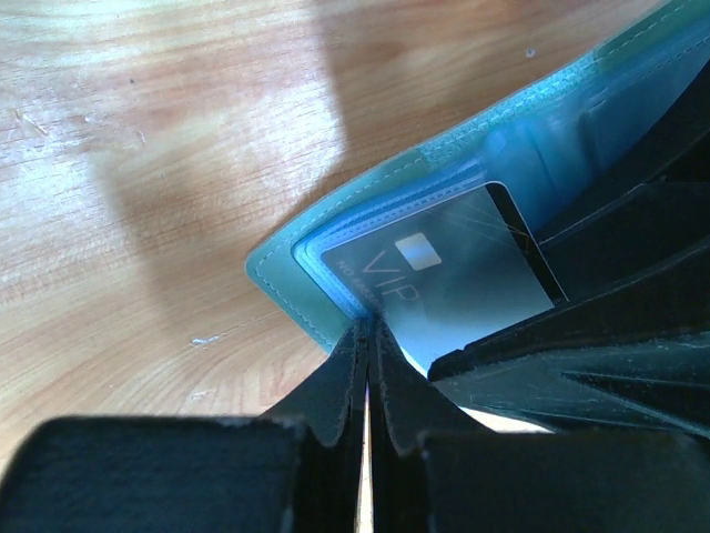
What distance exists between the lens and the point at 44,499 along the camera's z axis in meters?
0.03

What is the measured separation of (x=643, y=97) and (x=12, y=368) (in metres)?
0.18

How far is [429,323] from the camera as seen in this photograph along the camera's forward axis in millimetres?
148

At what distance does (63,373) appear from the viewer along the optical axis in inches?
5.03

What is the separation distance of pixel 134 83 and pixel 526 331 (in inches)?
4.06

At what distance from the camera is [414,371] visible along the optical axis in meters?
0.10

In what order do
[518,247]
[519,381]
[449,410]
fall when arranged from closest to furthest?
[449,410] < [519,381] < [518,247]

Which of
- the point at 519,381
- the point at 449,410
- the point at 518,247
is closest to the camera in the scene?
the point at 449,410

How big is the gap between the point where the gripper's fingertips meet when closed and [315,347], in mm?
17

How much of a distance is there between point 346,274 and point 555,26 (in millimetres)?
95

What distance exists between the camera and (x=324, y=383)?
0.09m

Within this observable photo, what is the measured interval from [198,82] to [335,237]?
0.05 metres

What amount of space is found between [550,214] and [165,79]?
11.0 cm

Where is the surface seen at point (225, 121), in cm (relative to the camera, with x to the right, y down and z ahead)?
(-3.2, -3.5, 11.9)

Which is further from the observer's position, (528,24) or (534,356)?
(528,24)

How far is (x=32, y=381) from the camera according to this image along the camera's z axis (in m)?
0.13

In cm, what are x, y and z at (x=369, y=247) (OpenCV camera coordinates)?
(0.4, -0.5, 13.6)

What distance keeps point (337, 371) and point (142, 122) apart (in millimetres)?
73

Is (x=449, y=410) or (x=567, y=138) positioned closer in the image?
(x=449, y=410)

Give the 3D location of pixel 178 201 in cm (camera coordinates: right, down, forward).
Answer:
(-4.4, -1.6, 12.2)

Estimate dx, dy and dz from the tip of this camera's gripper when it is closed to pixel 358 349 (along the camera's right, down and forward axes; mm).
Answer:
(-3, 1, -34)

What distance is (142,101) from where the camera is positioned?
11.1cm

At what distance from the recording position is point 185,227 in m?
0.12

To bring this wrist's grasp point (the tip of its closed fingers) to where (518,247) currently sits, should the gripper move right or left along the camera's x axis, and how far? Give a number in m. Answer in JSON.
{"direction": "right", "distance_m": 0.041}

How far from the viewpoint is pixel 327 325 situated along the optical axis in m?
0.15
